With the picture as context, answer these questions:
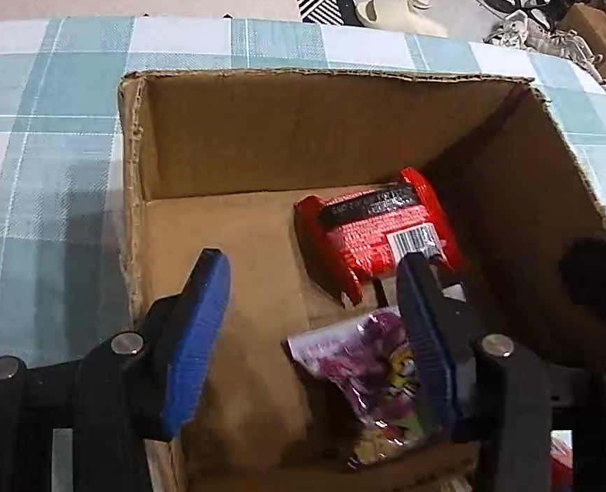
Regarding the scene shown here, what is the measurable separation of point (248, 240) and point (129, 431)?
0.597ft

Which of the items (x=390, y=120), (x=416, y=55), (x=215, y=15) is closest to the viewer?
(x=390, y=120)

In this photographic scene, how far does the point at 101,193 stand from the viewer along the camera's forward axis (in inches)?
10.11

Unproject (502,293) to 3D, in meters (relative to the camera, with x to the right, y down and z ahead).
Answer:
(0.118, 0.033, 0.241)

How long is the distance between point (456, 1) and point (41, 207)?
1.588m

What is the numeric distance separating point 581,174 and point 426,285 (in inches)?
5.04

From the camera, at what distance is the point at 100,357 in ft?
0.250

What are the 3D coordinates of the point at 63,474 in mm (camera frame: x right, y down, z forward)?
(-129, 135, 190)

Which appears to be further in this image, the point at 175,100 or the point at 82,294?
the point at 82,294

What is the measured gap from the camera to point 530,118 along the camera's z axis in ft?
0.643

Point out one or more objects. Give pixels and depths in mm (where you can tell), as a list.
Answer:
- red cookie packet [375, 233]: 217 mm
- open cardboard box [326, 138]: 224 mm
- purple snack bag [382, 363]

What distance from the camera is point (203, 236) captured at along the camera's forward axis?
9.26 inches

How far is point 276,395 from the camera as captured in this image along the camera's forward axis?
206 mm

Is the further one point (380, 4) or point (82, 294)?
point (380, 4)

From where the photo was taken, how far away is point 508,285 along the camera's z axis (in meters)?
0.234

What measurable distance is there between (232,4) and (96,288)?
42.15 inches

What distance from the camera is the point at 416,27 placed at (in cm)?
109.0

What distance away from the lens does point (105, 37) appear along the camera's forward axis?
30.8 centimetres
